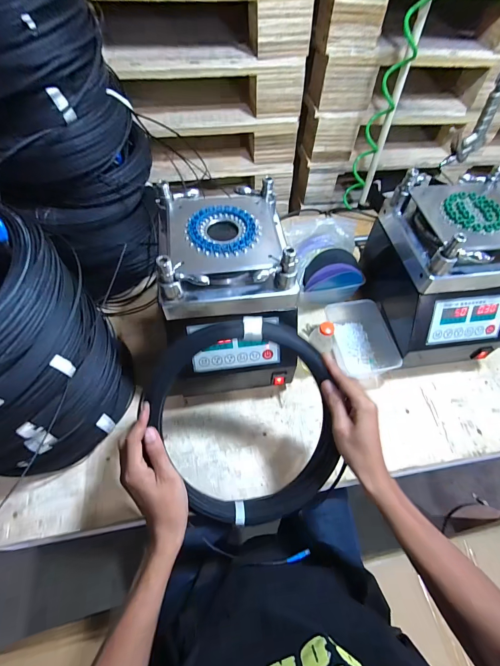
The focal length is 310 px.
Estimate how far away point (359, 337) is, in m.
0.645
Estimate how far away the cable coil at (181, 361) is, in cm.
43.9
